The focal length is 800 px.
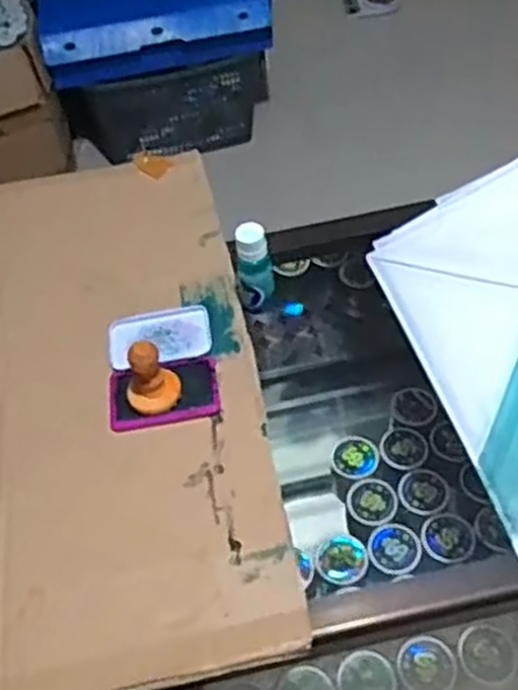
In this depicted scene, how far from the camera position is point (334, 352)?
1511mm

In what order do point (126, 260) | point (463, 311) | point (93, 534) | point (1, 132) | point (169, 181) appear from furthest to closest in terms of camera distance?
1. point (1, 132)
2. point (169, 181)
3. point (126, 260)
4. point (463, 311)
5. point (93, 534)

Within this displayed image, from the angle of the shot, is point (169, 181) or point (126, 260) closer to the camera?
point (126, 260)

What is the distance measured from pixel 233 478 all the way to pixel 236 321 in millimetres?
181

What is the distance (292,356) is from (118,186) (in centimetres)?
64.7

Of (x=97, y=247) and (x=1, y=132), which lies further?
(x=1, y=132)

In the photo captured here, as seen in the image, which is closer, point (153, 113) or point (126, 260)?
point (126, 260)

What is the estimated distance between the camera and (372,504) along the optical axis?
36.31 inches

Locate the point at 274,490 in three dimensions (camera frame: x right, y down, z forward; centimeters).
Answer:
(1.3, 12.3, 69.6)

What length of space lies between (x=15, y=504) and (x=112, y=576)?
0.387ft

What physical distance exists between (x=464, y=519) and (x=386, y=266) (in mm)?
297

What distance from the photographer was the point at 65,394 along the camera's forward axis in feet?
2.501

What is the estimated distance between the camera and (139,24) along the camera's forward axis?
88.50 inches

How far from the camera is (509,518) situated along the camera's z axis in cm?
65.2

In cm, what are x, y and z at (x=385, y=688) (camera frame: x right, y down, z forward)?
(12.1, 32.6, 80.0)

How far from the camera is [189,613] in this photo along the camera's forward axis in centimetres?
61.8

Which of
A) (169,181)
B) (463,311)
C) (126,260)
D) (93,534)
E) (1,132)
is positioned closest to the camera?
(93,534)

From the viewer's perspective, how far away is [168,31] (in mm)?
2199

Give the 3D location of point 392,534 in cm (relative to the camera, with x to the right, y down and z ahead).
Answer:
(14.6, 20.5, 89.7)

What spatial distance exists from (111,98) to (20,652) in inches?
76.91

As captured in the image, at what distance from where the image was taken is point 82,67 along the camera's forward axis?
2.167 metres

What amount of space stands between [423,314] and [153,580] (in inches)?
14.04

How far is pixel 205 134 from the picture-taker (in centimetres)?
261.0
